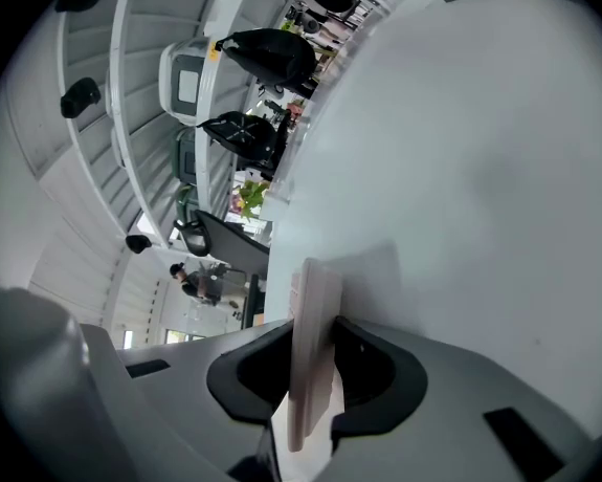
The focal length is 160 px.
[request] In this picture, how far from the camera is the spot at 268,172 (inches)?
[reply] About 60.1 inches from the camera.
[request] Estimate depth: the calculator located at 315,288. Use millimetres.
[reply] The calculator located at 315,288 sits about 98 millimetres away.
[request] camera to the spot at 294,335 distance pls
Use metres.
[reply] Depth: 0.089 metres.
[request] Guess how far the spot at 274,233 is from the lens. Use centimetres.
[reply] Approximately 53.8 centimetres.
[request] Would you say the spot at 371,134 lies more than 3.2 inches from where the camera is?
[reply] Yes.
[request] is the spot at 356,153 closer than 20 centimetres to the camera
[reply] Yes.
